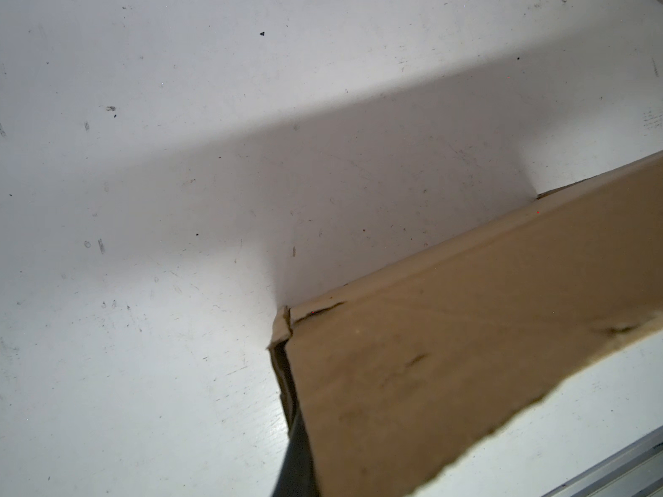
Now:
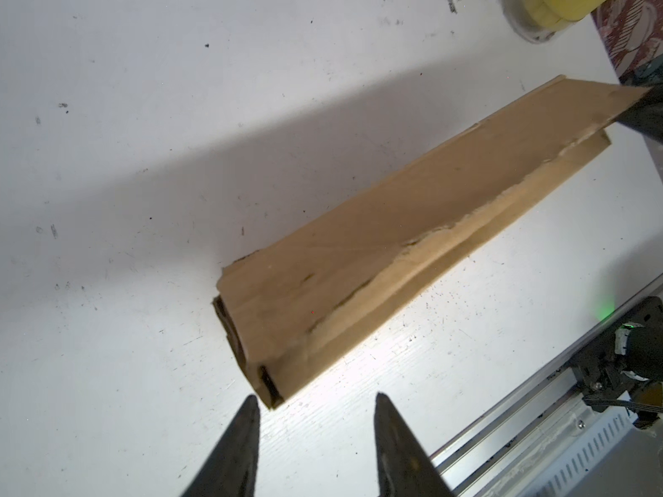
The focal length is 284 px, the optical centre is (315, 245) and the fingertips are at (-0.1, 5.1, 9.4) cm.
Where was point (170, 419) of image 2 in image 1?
[212, 452]
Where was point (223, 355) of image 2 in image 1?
[267, 389]
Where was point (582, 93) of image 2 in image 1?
out of view
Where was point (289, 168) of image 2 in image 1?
[348, 178]
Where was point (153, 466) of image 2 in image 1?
out of view
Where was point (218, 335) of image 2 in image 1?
[264, 367]
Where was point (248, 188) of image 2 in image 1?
[301, 201]
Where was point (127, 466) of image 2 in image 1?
[168, 495]
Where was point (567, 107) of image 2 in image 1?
out of view
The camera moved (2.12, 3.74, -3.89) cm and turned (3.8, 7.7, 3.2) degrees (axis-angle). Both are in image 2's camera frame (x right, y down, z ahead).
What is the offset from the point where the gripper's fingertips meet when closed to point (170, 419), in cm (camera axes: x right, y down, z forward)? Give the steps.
Match in image 1: (212, 452)
Lens distortion: small
With the camera's turn undone = (212, 452) rotated by (-3.8, -7.7, -3.2) degrees = (173, 504)
Shift in y = 504 - 419 = 85 px
Pixels from centre = 504 - 245 = 259 px
Depth = (focal length · move down - pixels from centre · move ahead) / shift = (284 · 3.74 - 259 · (-3.89)) / 85 = (1062.16 - (-1007.51)) / 85 = 2069.67 / 85 = 24.3 cm
Right of the camera ≈ -12.3 cm
Down from the camera ≈ 13.9 cm
Offset = (right, down, depth) - fingertips = (-12.3, 13.9, 24.3) - (-0.1, 5.1, 9.4) = (-12.2, 8.8, 14.9) cm
Would closing now pinch that exact spot? no
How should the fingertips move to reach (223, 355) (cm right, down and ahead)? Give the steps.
Match in image 1: (267, 389)
Lens distortion: small
With the camera's turn undone = (267, 389) rotated by (-3.8, -7.7, -3.2) degrees = (233, 422)
Shift in y = 422 - 355 = 67 px
Pixels from centre = 422 - 245 = 177 px
Depth = (focal length · move down - pixels from centre · move ahead) / shift = (284 · 3.74 - 177 · (-3.89)) / 67 = (1062.16 - (-688.53)) / 67 = 1750.69 / 67 = 26.1 cm
Right of the camera ≈ -8.5 cm
Down from the camera ≈ 9.4 cm
Offset = (right, down, depth) - fingertips = (-8.5, 9.4, 26.1) - (-0.1, 5.1, 9.4) = (-8.4, 4.3, 16.7) cm
Would closing now pinch that exact spot? no
